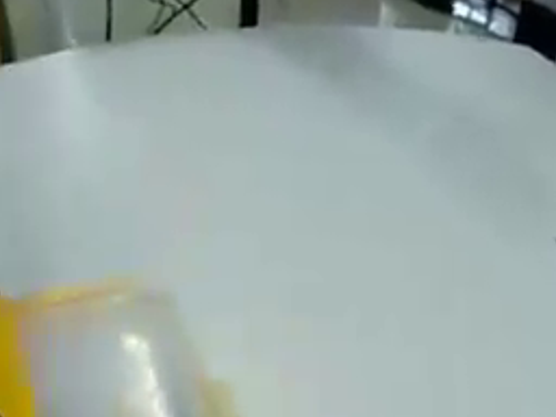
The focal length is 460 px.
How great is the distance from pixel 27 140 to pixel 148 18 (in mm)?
733

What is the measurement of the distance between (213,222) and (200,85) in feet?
0.751

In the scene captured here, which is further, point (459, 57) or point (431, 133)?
point (459, 57)

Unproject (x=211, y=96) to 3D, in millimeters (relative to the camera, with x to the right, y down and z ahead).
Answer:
(-65, -120, 478)

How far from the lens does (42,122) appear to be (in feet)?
1.361

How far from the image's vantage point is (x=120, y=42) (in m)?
0.602

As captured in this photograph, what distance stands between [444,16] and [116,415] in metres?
4.536

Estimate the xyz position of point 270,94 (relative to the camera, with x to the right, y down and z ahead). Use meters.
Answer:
(-0.004, -0.125, 0.499)

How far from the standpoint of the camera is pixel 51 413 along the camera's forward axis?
0.200 m

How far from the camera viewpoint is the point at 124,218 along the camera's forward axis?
31.9 centimetres

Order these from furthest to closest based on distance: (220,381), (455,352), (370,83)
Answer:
(370,83), (455,352), (220,381)

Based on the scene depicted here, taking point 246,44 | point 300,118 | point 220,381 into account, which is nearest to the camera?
point 220,381

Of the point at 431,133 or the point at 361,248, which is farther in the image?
the point at 431,133

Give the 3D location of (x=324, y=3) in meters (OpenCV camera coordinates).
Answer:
(0.463, -1.673, 3.512)

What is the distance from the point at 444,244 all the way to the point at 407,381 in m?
0.133

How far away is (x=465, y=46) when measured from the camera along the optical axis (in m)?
0.811

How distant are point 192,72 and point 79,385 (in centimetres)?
40.1

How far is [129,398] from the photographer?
21.6 centimetres

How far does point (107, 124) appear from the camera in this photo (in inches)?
16.43

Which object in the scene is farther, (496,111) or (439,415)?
(496,111)

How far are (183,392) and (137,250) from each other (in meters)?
0.109

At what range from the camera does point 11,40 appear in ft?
5.941

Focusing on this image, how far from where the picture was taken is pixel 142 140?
40.1cm
